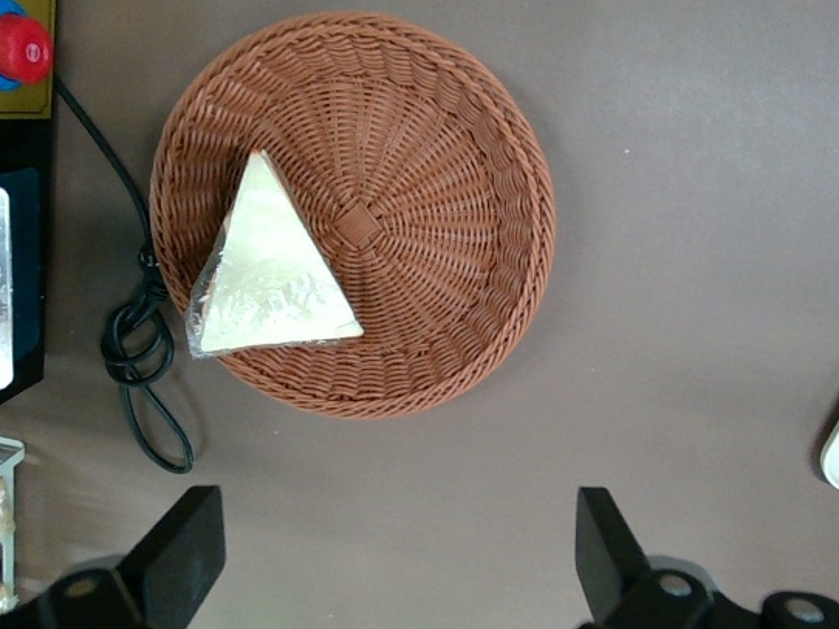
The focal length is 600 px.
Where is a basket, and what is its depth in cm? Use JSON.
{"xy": [412, 163], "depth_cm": 44.7}
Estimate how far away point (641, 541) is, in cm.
55.9
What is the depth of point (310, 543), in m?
0.580
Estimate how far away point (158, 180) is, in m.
0.425
